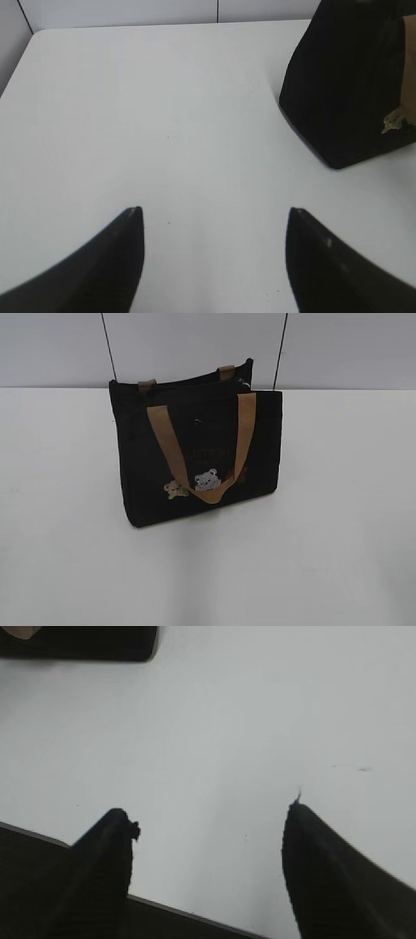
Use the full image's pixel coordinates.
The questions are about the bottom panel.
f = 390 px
Q1. Determine the distance from point (319, 685) to the white table located at (275, 685). Give it in cm. Format: JSON
A1. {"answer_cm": 5}

Q2. Along the viewing direction, how far away is the white table located at (275, 685) (cm)? Format: JSON
A2. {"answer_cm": 43}

Q3. Point (236, 877) — depth (cm)? Format: JSON
A3. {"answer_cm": 33}

Q4. How much farther off is point (279, 837) than point (400, 931) (cm)? Format: JSON
A4. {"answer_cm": 28}

Q5. Looking at this photo, is point (319, 685) or point (344, 788) farther from where the picture was taken? Format: JSON
A5. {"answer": "point (319, 685)"}

